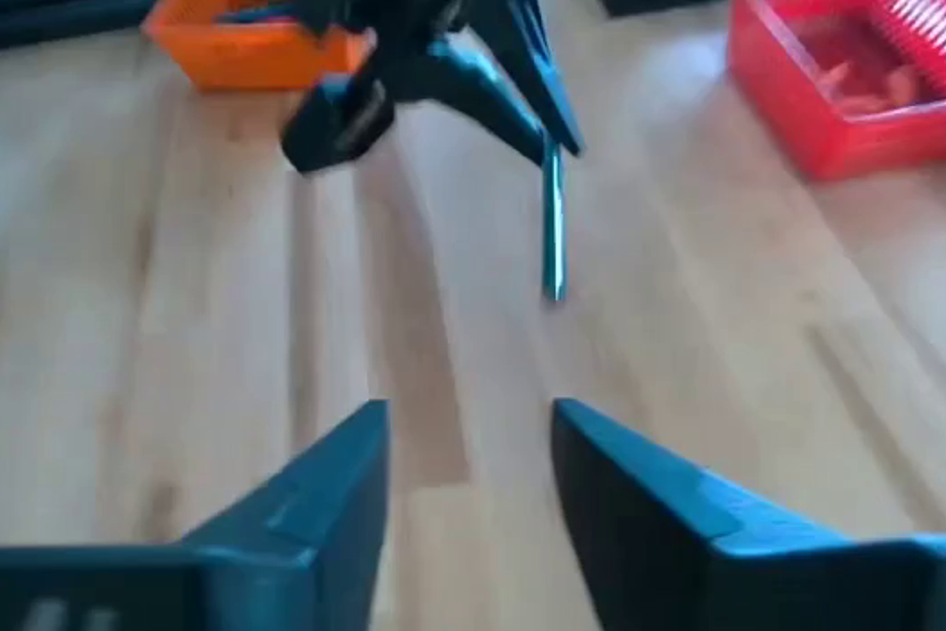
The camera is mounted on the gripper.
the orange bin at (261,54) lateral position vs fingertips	13 centimeters left
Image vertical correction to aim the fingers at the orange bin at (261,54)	Up
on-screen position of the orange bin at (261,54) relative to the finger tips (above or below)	Above
